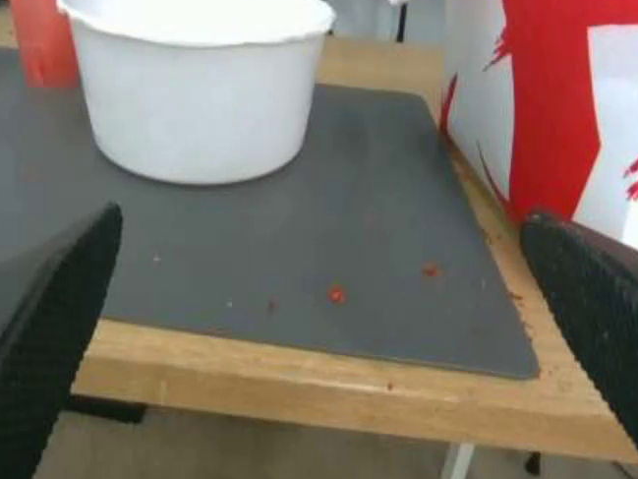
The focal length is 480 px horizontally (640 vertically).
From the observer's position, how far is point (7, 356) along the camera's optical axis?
7.0 cm

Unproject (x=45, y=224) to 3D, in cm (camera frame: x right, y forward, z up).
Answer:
(-18.2, 30.3, 0.7)

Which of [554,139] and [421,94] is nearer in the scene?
[554,139]

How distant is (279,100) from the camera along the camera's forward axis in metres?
0.360

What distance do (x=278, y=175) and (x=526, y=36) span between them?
198 millimetres

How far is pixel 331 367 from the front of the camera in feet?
0.795

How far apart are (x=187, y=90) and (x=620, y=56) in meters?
0.254

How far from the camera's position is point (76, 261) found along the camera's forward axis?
9.2cm

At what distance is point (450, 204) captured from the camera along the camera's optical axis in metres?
0.389

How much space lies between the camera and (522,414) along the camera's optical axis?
0.236 metres

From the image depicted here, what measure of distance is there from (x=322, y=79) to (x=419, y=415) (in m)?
0.456

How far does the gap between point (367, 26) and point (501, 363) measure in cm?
314.1

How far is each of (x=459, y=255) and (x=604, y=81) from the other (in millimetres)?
116

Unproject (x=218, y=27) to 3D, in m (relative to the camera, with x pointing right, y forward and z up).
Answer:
(-0.108, 0.500, 0.171)

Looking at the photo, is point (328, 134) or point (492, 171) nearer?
point (492, 171)

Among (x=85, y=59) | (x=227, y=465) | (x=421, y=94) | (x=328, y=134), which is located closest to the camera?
(x=85, y=59)

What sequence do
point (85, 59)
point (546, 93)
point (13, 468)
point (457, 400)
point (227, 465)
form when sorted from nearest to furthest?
point (13, 468), point (457, 400), point (546, 93), point (85, 59), point (227, 465)

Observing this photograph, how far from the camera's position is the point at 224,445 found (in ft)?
3.787

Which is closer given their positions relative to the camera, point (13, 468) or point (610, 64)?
point (13, 468)

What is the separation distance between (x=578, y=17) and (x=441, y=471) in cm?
110.8

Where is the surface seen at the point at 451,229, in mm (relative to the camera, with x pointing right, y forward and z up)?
(96, 358, 6)

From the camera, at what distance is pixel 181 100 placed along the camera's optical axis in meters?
0.327

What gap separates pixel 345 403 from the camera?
0.236 metres
